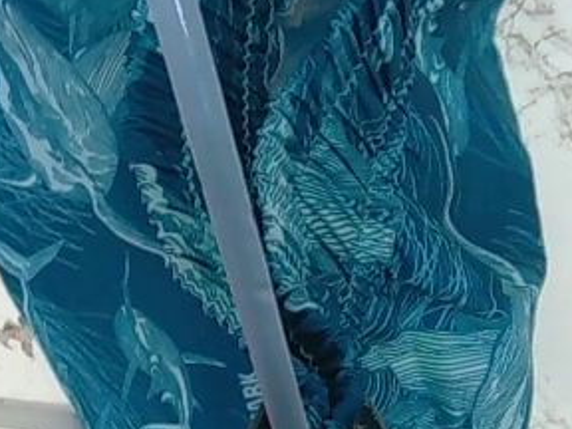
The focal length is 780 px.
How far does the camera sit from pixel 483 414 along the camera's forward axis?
17.5 cm

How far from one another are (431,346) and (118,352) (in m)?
0.155

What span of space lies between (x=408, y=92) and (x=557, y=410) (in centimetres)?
16.3

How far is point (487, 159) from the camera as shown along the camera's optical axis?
0.673ft

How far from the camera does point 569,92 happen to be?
0.837 feet

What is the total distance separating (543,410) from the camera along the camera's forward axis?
0.900 feet

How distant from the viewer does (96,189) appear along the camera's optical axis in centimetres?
27.1

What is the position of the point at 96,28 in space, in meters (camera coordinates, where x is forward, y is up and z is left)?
(0.257, 0.057, 0.059)

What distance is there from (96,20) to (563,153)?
157 millimetres

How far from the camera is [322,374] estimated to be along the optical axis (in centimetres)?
13.4

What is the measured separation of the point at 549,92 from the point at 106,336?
0.583 feet

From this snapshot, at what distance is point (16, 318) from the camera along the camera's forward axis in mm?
330

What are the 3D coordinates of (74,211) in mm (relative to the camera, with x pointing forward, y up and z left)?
(280, 0, 74)

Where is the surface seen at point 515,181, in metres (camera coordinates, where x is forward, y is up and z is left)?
(0.211, 0.009, -0.062)

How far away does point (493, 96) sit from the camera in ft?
0.707

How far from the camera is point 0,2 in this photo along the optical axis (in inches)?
10.53
